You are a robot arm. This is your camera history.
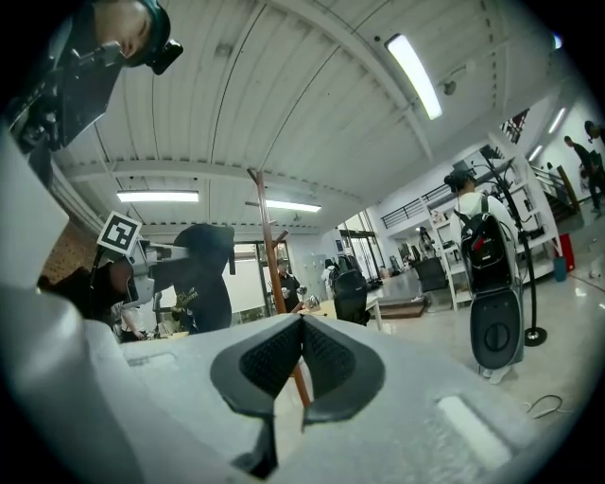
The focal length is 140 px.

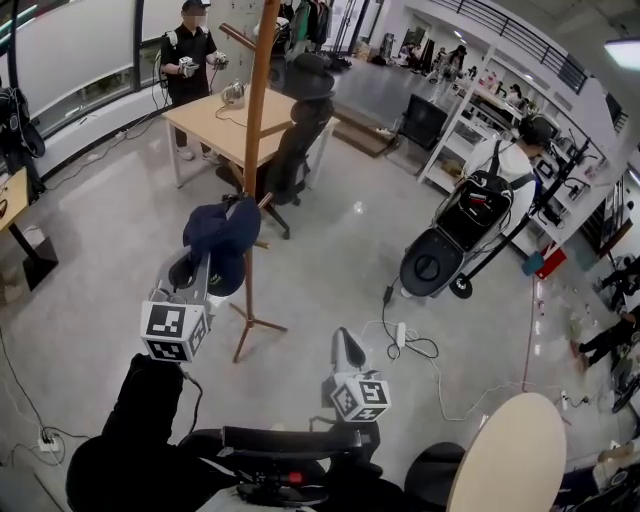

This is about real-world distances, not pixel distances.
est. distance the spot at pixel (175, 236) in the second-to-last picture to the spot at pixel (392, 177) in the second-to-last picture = 5.1m.
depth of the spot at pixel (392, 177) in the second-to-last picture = 2.7m.
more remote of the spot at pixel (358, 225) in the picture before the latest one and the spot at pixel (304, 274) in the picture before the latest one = The spot at pixel (358, 225) in the picture before the latest one.
